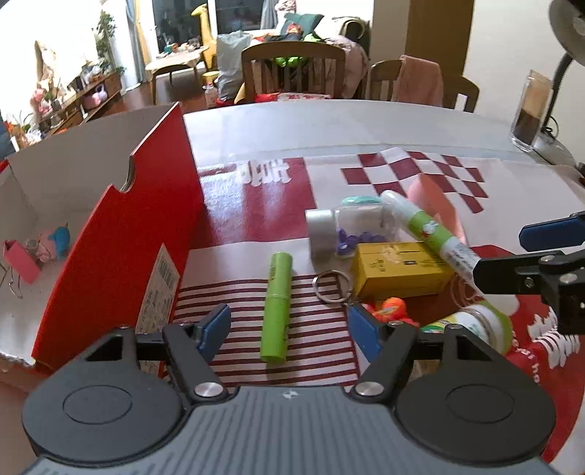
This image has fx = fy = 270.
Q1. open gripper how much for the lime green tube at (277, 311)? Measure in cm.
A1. ~1.7 cm.

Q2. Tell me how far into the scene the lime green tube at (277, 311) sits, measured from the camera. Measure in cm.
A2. ~17.3 cm.

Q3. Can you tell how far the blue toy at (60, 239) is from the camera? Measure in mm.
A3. ~209 mm.

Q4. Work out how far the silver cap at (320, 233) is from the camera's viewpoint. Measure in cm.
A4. ~19.5 cm.

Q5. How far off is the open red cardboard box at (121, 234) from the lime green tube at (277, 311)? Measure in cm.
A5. ~10.5 cm.

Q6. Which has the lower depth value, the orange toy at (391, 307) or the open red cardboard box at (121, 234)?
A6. The open red cardboard box.

